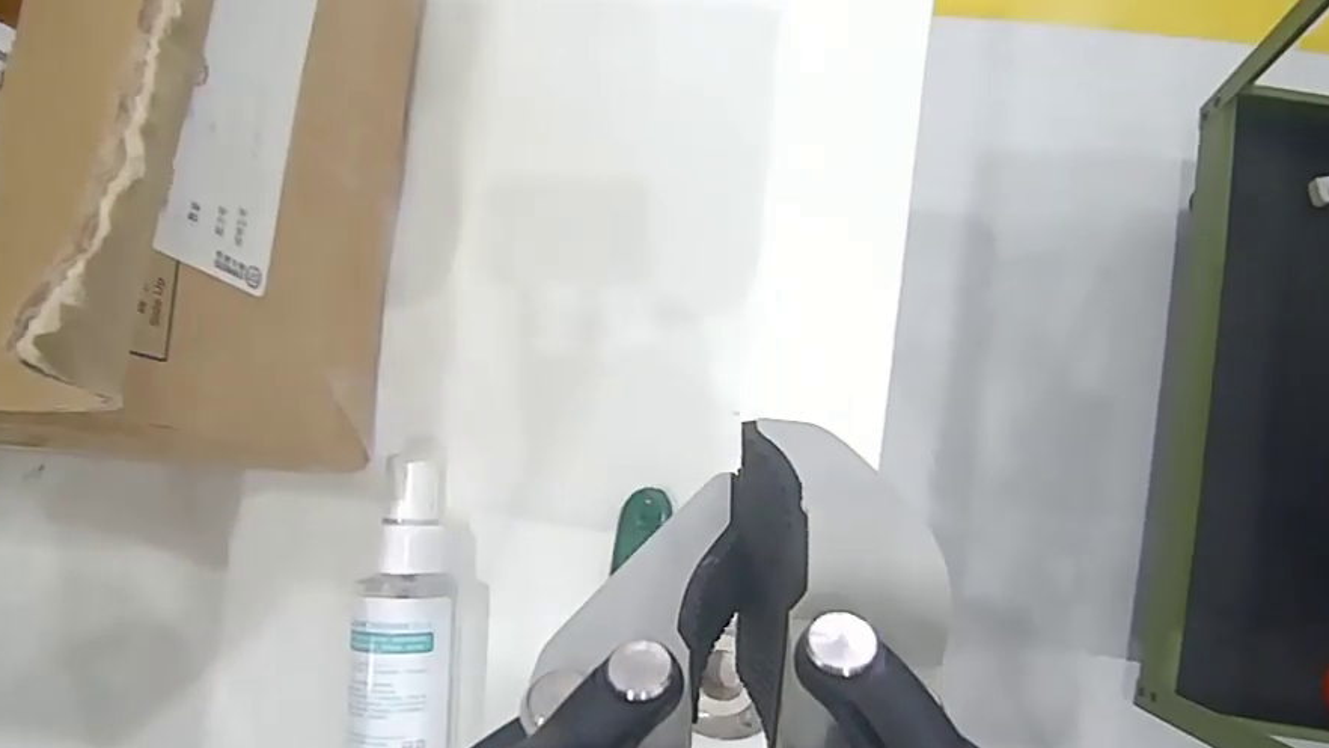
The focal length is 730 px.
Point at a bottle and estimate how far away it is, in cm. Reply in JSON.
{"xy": [404, 608], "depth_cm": 26.5}
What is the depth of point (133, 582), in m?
0.314
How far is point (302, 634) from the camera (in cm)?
30.4
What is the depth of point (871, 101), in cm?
29.7
